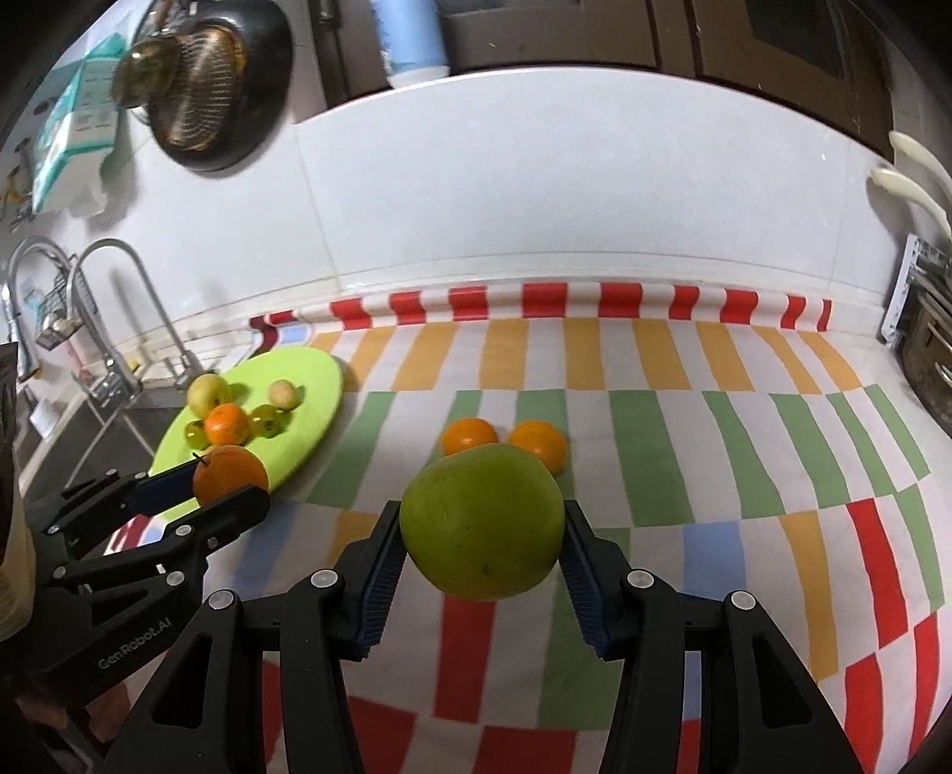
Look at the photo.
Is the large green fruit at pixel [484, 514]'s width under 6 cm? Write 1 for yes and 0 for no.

1

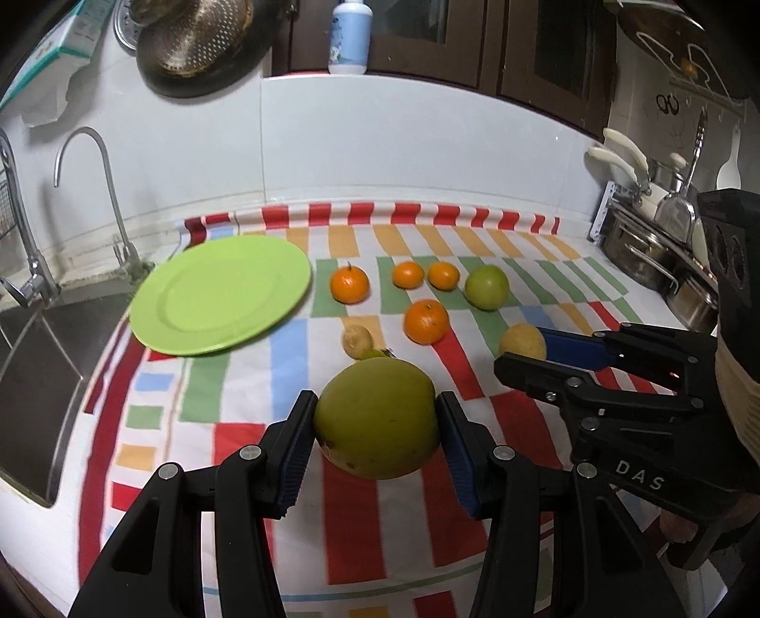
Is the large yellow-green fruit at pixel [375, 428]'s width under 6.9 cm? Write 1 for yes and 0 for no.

1

